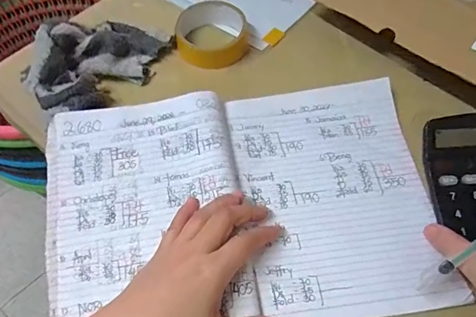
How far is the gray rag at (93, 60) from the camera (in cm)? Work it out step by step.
Opposite edges: (34, 41), (172, 49)
Physical size ≈ 15.5 cm
Apparent size = sqrt((172 - 34)^2 + (49 - 41)^2) = 138 px
Focal length ≈ 400 px
Depth = focal length * physical size / apparent size = 400 * 15.5 / 138 = 44.9 cm
